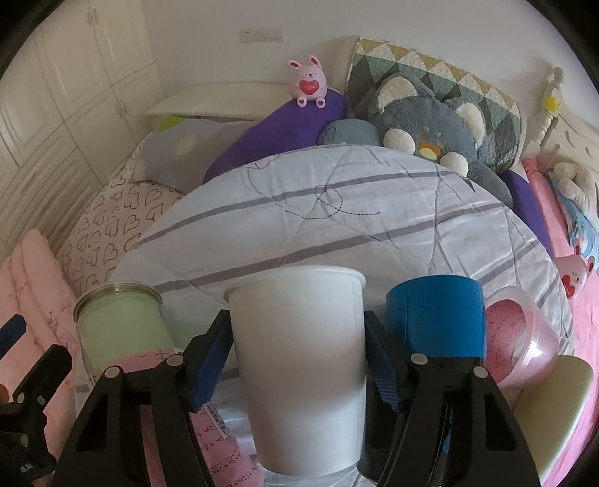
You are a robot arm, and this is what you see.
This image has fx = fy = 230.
The distance from the spot at (160, 227) to the blue cup @ (438, 318) is 219 mm.
The real-world distance between the spot at (301, 404) and the striped quilt @ (337, 214) is approximately 145 mm.
Of the grey plush @ (431, 116) and the blue cup @ (438, 318), the one in front from the camera's view is the blue cup.
From the lens, the striped quilt @ (337, 214) is about 184 mm away.
Of the spot at (136, 221) and the white paper cup @ (300, 371), the one sitting further away is the spot at (136, 221).
The spot at (436, 92) lies at roughly 491 mm from the camera.
In camera coordinates, the spot at (400, 344) has a depth of 81 mm.
Between the spot at (301, 404) and the spot at (400, 236), the more distant from the lens is the spot at (400, 236).
